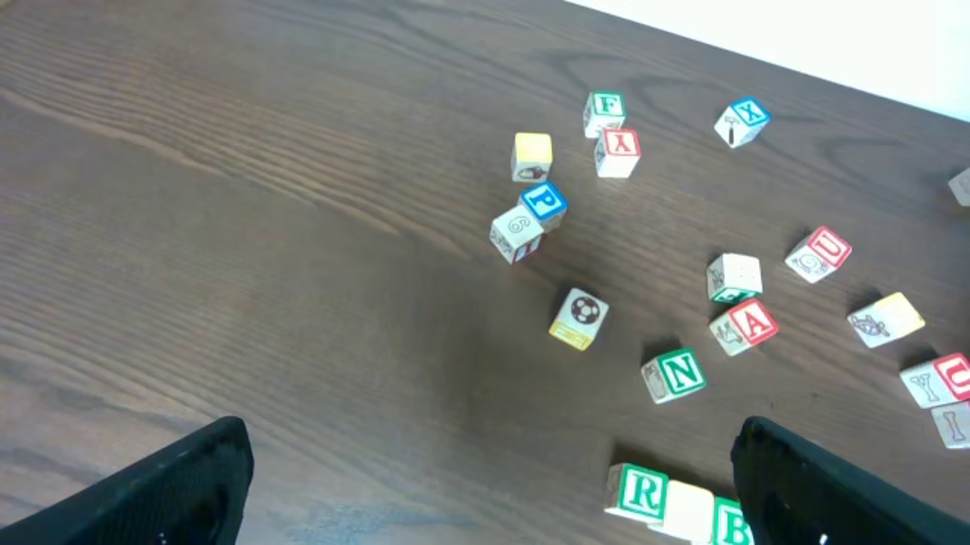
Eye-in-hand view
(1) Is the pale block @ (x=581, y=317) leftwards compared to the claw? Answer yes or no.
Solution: No
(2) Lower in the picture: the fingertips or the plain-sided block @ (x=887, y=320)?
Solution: The fingertips
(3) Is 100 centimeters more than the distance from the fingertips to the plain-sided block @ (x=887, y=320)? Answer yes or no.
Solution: Yes
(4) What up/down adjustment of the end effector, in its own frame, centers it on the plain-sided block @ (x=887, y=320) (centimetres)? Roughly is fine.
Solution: down by 13
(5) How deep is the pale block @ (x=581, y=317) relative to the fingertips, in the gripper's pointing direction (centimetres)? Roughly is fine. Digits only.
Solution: 23
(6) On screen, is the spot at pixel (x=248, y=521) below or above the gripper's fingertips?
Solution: Below
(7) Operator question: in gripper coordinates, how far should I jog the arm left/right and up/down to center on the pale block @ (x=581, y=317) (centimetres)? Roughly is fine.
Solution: right by 7 / down by 11
